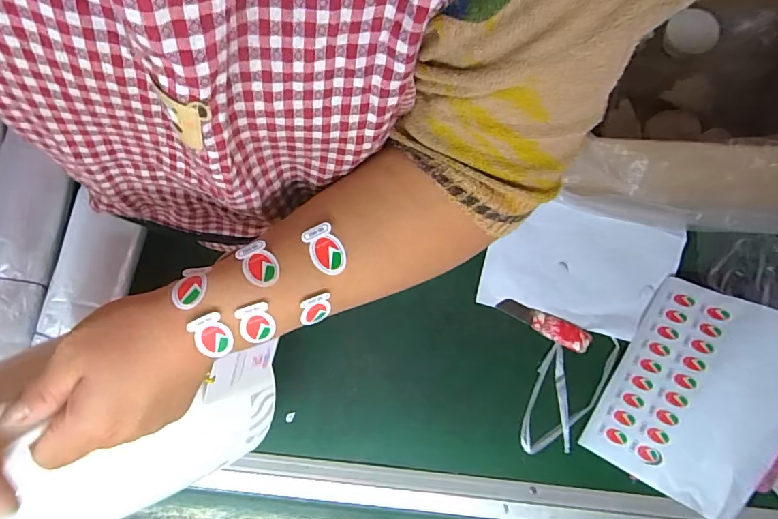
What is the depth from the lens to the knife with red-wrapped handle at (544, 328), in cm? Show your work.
Opposite edges: (500, 302), (589, 346)
Actual size across the view ≈ 11.5 cm
Size in the image = √((589 - 500)² + (346 - 302)²) = 99 px
Focal length ≈ 460 px
Distance from the camera = focal length · actual size / size in the image = 460 · 11.5 / 99 = 53.4 cm
